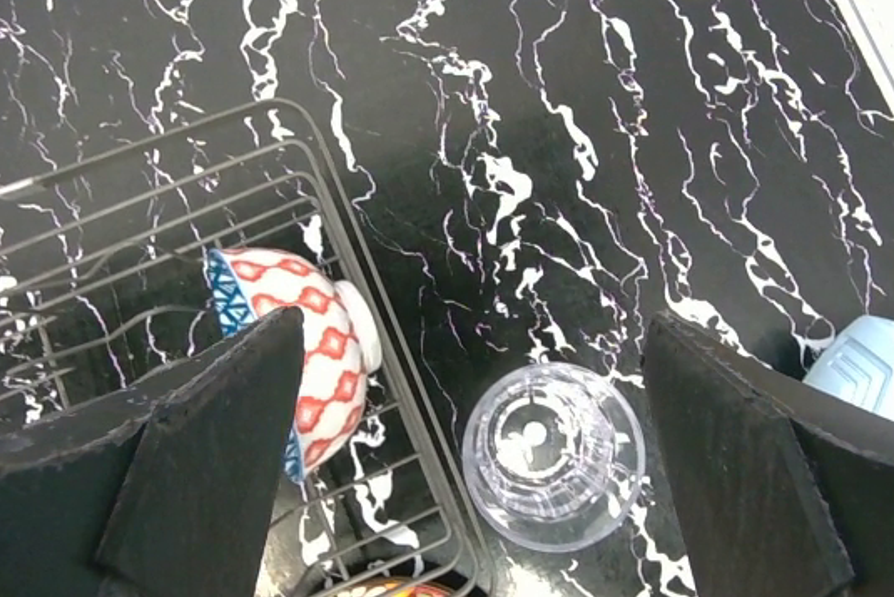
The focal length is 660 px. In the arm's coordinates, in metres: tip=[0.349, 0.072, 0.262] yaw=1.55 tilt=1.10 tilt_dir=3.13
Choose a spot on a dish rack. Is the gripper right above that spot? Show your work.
Dish rack: at (57, 315)
Spot straight below the gripper: (477, 372)
Error right in the picture ≈ -0.256 m
Error up in the picture ≈ 0.036 m
Picture right, in the arm's axes = (cos(yaw), sin(yaw)) = (cos(1.55), sin(1.55)) = (0.021, 1.000)
Picture up, in the arm's axes = (-sin(yaw), cos(yaw)) = (-1.000, 0.021)
Move = error right × picture right + error up × picture up = -0.256 × (0.021, 1.000) + 0.036 × (-1.000, 0.021) = (-0.041, -0.255) m
New position = tip + move = (0.349, 0.072) + (-0.041, -0.255) = (0.308, -0.183) m
Length of the move = √((-0.041)² + (-0.255)²) = 0.258 m
Lined up (within 0.02 m)? 0.258 ≥ 0.02, so no
